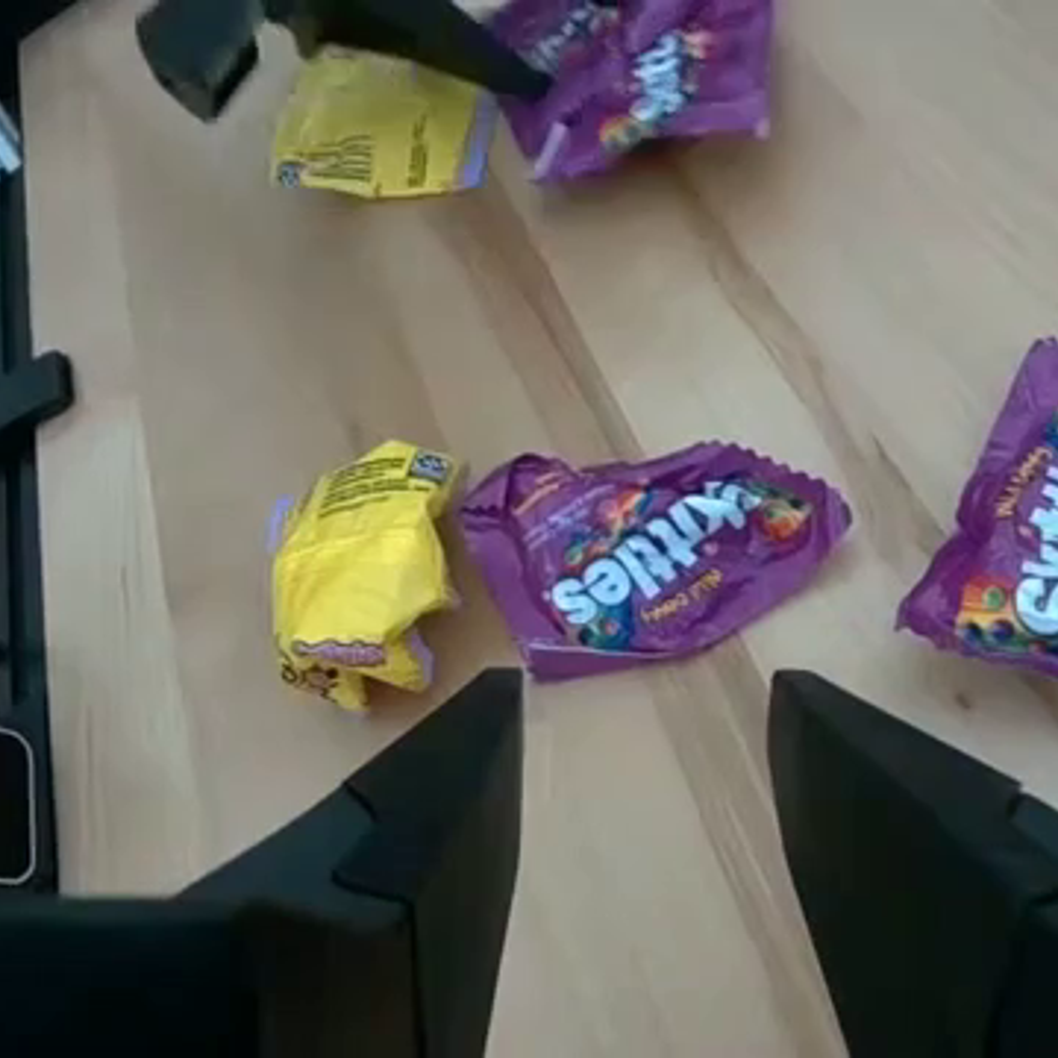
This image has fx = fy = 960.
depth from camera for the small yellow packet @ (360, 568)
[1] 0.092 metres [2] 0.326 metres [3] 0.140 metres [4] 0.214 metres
4
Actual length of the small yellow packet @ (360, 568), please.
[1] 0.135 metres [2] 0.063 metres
2
